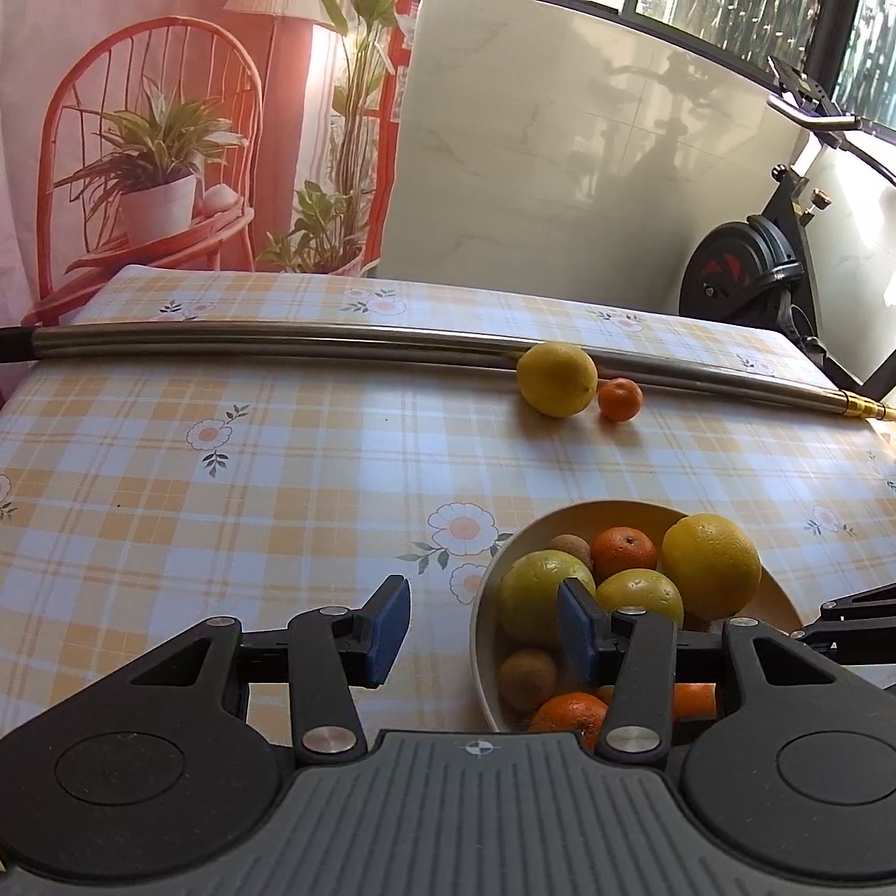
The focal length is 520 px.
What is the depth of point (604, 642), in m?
0.105
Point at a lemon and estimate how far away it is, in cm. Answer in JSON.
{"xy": [555, 380], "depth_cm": 35.9}
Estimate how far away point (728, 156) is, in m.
1.315
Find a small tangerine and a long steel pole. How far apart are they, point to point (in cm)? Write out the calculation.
Small tangerine: pixel (620, 400), depth: about 38.8 cm
Long steel pole: pixel (282, 340), depth: about 36.8 cm
Difference in the image plane: about 26.4 cm
Depth difference = 38.8 - 36.8 = 2.0 cm
Distance = sqrt(difference in the image plane^2 + depth difference^2) = sqrt(26.4^2 + 2.0^2) = 26.5 cm
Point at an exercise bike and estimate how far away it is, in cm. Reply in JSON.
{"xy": [799, 275], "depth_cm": 103.1}
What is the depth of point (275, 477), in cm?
29.5
